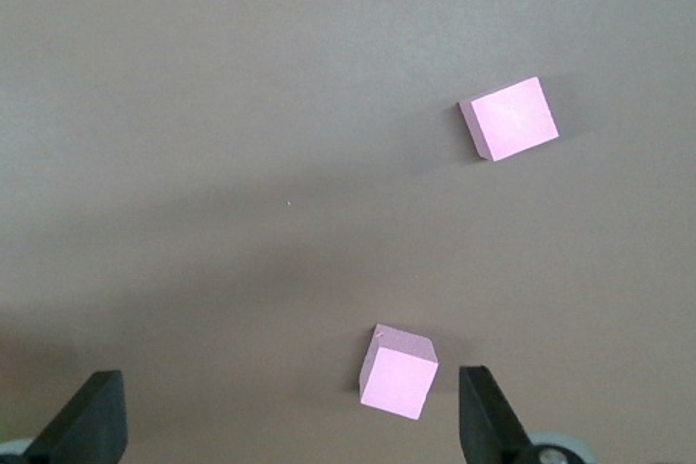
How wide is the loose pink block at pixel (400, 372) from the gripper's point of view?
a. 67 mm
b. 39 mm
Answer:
a
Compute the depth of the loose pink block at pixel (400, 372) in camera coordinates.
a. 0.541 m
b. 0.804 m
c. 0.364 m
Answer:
a
